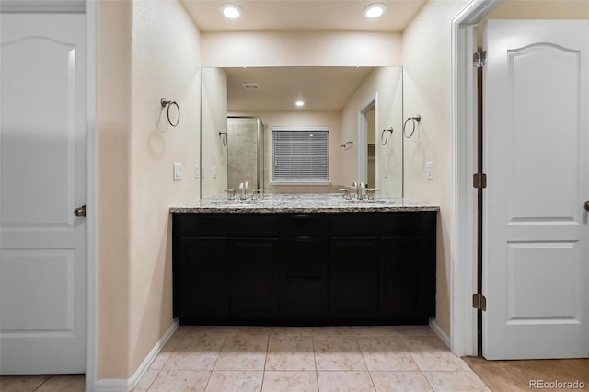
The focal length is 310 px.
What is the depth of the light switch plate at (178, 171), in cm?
225.4
